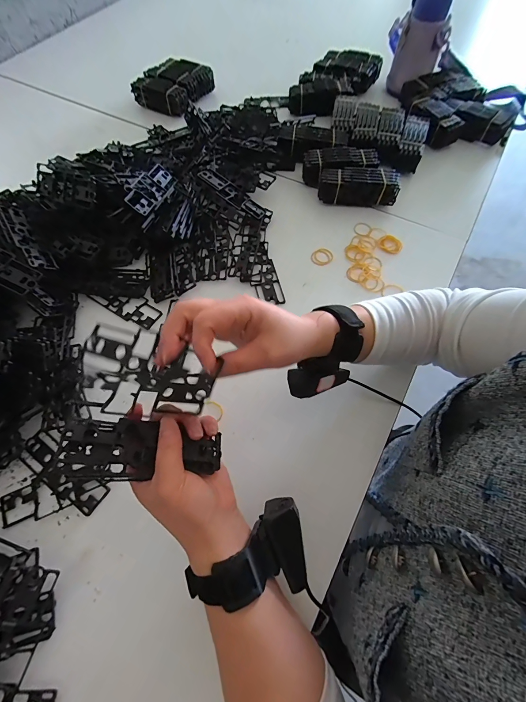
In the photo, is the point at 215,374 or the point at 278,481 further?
the point at 278,481

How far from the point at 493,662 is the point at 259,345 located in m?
0.221

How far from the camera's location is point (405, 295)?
0.332 meters

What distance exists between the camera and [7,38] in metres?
0.809

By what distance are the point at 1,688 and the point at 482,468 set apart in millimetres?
444

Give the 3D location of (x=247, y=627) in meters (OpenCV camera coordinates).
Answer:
(-0.012, 0.213, 0.231)

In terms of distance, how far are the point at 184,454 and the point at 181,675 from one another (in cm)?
23.0

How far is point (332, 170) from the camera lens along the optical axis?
1.712ft

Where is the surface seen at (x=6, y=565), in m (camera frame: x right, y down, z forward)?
(-0.259, 0.216, 0.303)

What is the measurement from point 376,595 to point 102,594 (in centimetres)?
26.4

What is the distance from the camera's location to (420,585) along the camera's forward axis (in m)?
0.224

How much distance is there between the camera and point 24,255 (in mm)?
404

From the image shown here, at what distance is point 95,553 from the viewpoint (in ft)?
1.030

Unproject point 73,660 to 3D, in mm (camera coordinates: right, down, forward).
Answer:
(-175, 285, 276)

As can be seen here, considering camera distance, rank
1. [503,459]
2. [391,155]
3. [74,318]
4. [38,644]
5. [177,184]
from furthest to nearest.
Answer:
1. [391,155]
2. [177,184]
3. [74,318]
4. [38,644]
5. [503,459]

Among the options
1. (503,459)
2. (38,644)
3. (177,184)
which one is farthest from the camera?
(177,184)

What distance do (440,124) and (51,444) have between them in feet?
2.782

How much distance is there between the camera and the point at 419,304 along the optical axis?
1.059 ft

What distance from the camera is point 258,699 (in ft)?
0.703

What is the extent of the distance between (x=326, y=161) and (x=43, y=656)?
733 millimetres

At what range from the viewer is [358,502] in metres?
0.381

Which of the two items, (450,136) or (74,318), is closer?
(74,318)

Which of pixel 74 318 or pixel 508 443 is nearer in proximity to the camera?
pixel 508 443
